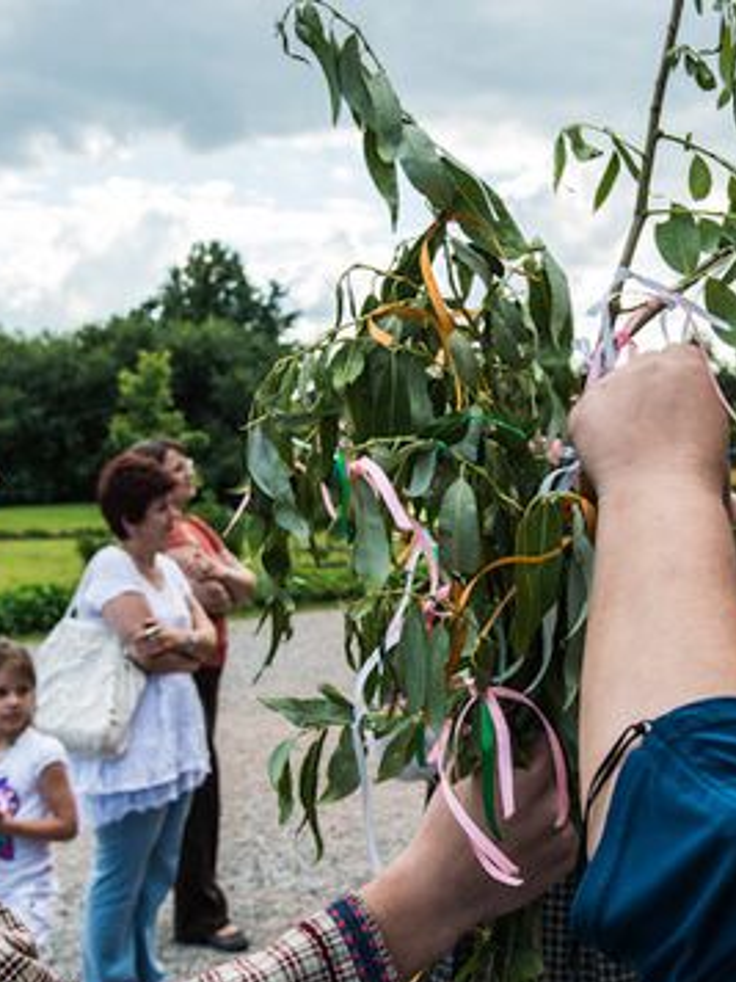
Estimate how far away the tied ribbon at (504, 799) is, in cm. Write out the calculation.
Endpoints: (503, 686), (504, 886)
Actual size ≈ 21.5 cm
Size in the image = √((504 − 503)² + (886 − 686)²) = 200 px
Focal length ≈ 1460 px
Depth = focal length × actual size ÷ size in the image = 1460 × 21.5 ÷ 200 = 156.9 cm
